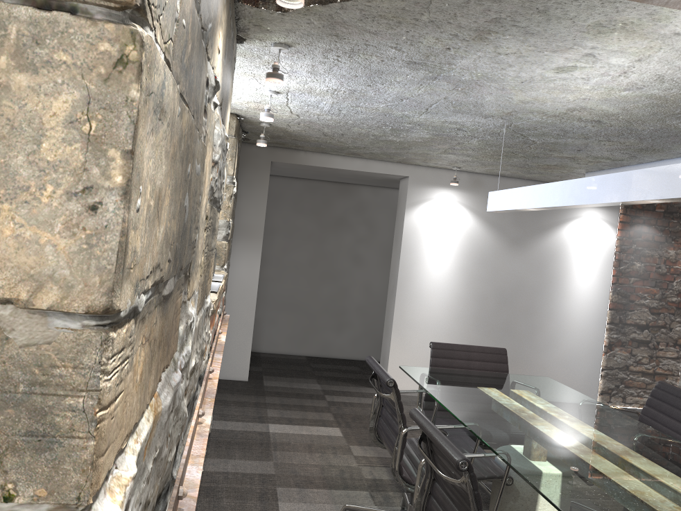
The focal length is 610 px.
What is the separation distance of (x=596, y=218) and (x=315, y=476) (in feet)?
13.2

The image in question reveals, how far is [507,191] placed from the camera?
10.6 ft

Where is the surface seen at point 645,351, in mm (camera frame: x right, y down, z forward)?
(2733, 858, 5516)

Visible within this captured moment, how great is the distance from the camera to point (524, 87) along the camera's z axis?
2.77m

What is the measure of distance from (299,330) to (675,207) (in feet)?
13.1

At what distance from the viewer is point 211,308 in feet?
8.34

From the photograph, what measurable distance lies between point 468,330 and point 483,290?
412 mm

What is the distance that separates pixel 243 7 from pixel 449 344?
7.43ft

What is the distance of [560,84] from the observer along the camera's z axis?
265cm

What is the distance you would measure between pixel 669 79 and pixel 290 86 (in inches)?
69.4

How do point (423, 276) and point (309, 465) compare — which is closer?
point (309, 465)

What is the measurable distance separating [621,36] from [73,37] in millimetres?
1969

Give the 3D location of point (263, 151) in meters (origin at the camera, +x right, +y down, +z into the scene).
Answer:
(-0.70, -0.94, 5.55)

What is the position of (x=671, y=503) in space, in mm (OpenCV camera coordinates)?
(981, 734, 1826)

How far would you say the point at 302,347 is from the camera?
7.06 m

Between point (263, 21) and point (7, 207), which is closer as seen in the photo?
point (7, 207)

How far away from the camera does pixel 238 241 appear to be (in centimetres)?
555

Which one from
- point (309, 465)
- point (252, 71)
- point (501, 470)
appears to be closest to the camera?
point (501, 470)

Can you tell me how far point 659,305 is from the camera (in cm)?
539

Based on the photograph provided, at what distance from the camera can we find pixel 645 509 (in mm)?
1752

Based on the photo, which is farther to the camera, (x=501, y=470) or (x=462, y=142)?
(x=462, y=142)

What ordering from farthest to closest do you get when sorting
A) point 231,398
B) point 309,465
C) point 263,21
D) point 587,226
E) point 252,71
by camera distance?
point 587,226 → point 231,398 → point 309,465 → point 252,71 → point 263,21

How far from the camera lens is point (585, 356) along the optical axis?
612cm
